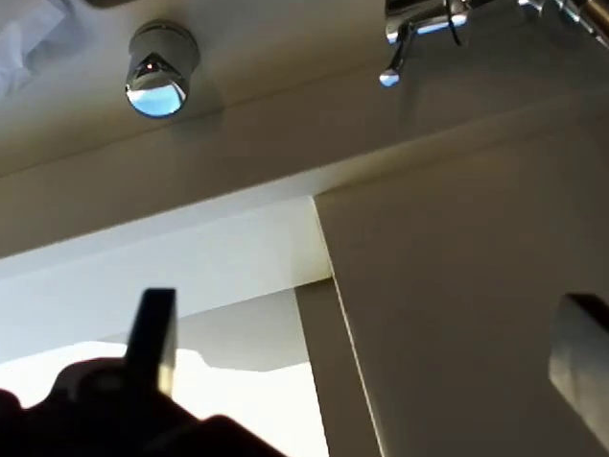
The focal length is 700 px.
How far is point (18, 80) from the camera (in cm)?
46.6
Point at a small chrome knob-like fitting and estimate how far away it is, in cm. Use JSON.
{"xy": [165, 57], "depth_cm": 44.5}
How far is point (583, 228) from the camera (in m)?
0.374
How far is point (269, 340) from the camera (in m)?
0.850
